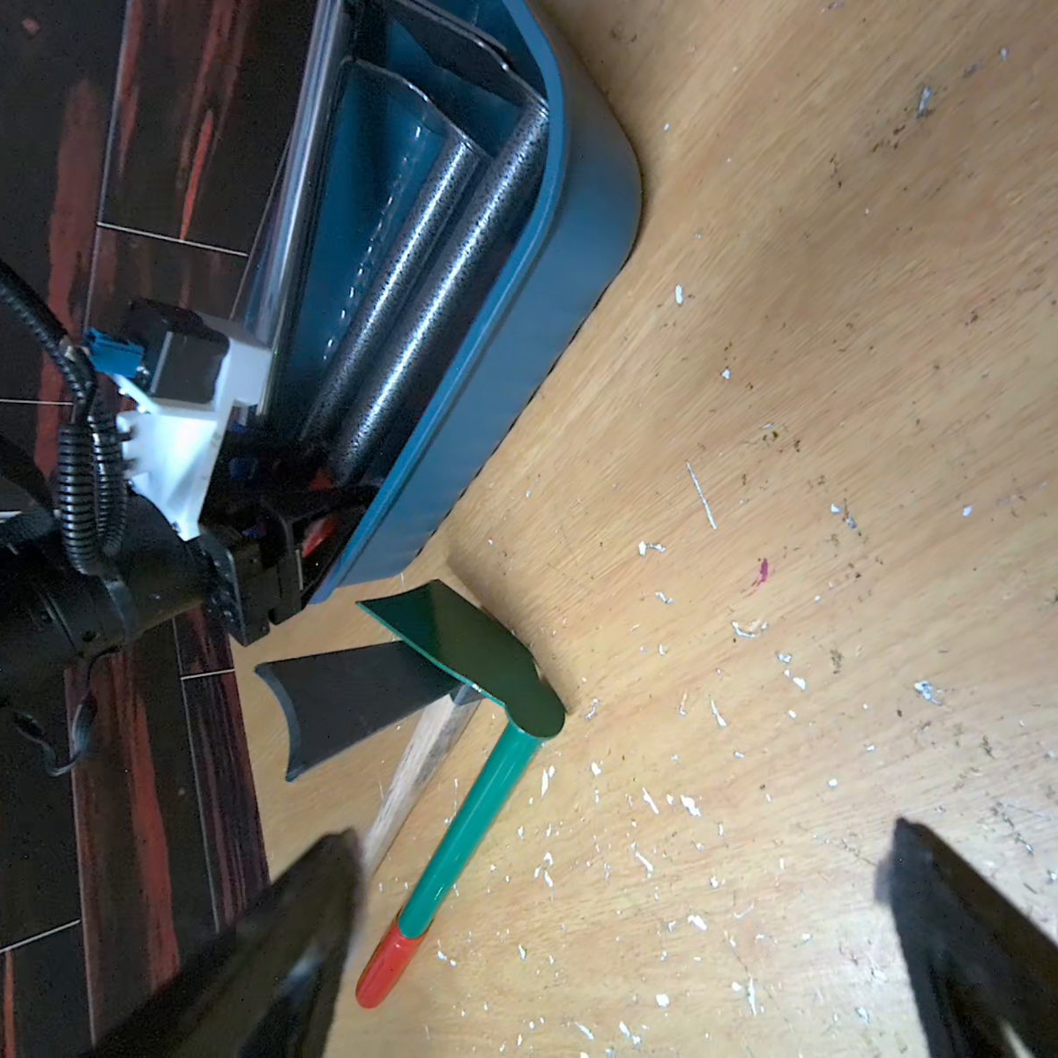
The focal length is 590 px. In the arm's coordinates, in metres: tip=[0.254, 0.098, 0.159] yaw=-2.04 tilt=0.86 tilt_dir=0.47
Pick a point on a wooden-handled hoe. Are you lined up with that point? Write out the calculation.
Wooden-handled hoe: pixel (355, 704)
Where the gripper would land if it went straight down: (915, 682)
Offset right in the image ≈ -0.237 m
Offset up in the image ≈ -0.037 m
Image right, in the arm's axes = (cos(yaw), sin(yaw)) = (cos(-2.04), sin(-2.04)) = (-0.452, -0.892)
Image up, in the arm's axes = (-sin(yaw), cos(yaw)) = (0.892, -0.452)
Move = offset right × image right + offset up × image up = -0.237 × (-0.452, -0.892) + (-0.037) × (0.892, -0.452) = (0.074, 0.228) m
Target = tip + move = (0.254, 0.098) + (0.074, 0.228) = (0.328, 0.326) m
Length of the move = √(0.074² + 0.228²) = 0.240 m
Lined up (within 0.02 m)? 0.240 ≥ 0.02, so no
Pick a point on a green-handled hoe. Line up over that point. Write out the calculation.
Green-handled hoe: pixel (474, 804)
Where the gripper would land if it went straight down: (915, 682)
Offset right in the image ≈ -0.241 m
Offset up in the image ≈ -0.109 m
Image right, in the arm's axes = (cos(yaw), sin(yaw)) = (cos(-2.04), sin(-2.04)) = (-0.452, -0.892)
Image up, in the arm's axes = (-sin(yaw), cos(yaw)) = (0.892, -0.452)
Move = offset right × image right + offset up × image up = -0.241 × (-0.452, -0.892) + (-0.109) × (0.892, -0.452) = (0.012, 0.264) m
Target = tip + move = (0.254, 0.098) + (0.012, 0.264) = (0.266, 0.362) m
Length of the move = √(0.012² + 0.264²) = 0.264 m
Lined up to begin with (within 0.02 m)? 0.264 ≥ 0.02, so no
